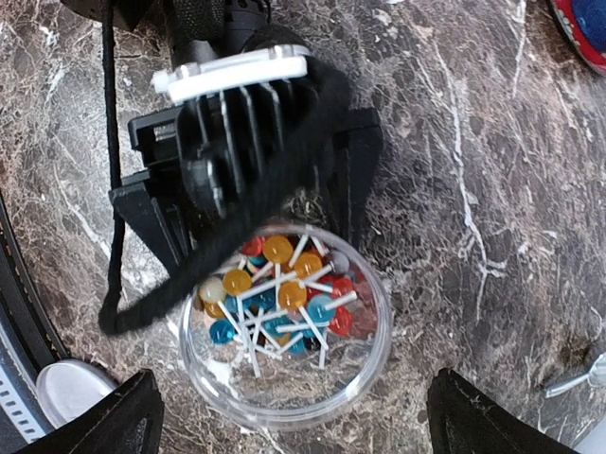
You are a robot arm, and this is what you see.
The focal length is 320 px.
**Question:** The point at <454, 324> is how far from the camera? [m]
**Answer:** About 0.231 m from the camera.

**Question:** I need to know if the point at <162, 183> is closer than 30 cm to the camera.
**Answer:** yes

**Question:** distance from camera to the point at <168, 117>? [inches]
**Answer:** 4.9 in or so.

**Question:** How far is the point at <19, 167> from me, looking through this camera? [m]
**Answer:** Roughly 0.185 m.

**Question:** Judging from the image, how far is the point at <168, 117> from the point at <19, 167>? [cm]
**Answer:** Roughly 16.9 cm in a straight line.

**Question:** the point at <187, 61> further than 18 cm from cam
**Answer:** no

